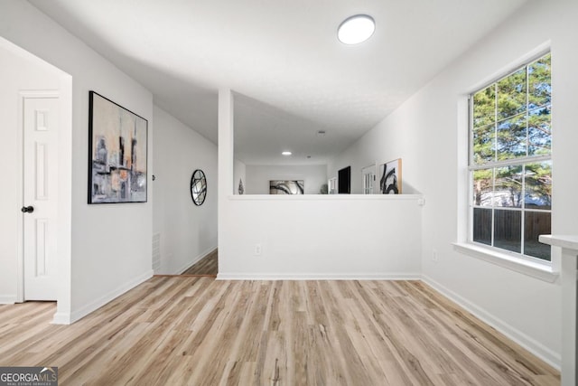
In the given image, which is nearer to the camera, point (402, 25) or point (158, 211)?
point (402, 25)

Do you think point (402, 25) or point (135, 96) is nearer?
point (402, 25)

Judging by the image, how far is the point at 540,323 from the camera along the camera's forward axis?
1.58 meters

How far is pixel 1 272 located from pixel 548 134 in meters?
4.55

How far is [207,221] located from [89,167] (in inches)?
147

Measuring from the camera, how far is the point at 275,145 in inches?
250

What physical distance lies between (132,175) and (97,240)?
775 millimetres

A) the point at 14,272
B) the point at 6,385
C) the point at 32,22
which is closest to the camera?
the point at 6,385

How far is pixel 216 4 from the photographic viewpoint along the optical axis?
1.71 meters

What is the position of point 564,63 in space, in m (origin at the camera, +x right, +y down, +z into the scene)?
(1.58, -0.74, 1.47)

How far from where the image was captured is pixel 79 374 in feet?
4.65

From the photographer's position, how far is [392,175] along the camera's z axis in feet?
12.4

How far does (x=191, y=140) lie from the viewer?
4.99 metres

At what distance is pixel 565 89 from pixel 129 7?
9.00 feet

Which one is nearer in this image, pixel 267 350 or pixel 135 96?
pixel 267 350

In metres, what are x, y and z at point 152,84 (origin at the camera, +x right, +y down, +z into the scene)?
(-1.58, -1.25, 2.97)

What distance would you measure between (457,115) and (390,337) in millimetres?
2000

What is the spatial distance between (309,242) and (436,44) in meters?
2.31

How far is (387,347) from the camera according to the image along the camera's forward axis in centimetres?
168

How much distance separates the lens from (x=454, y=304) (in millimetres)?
2344

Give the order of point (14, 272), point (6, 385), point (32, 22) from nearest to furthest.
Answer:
1. point (6, 385)
2. point (32, 22)
3. point (14, 272)

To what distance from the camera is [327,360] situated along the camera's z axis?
154 centimetres

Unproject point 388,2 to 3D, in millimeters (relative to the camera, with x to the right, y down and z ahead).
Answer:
(648, -1237, 1667)
